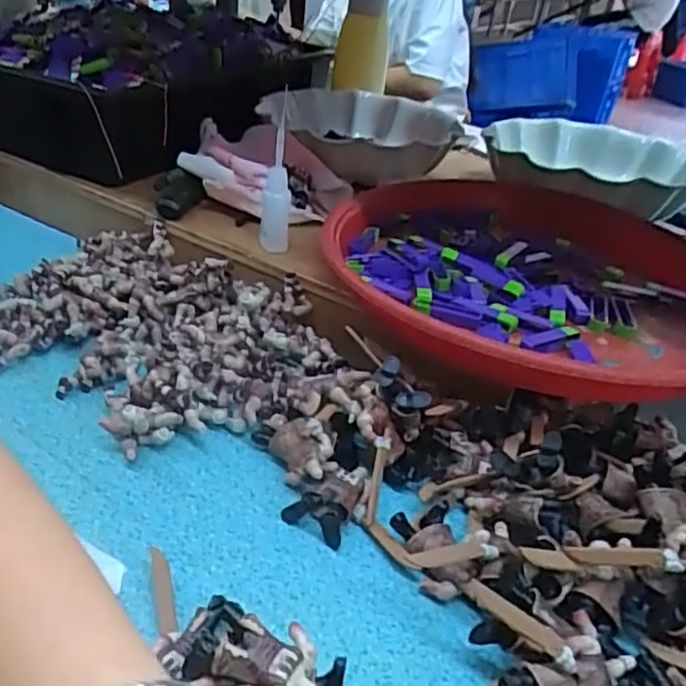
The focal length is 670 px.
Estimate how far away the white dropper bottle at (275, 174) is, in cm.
53.5
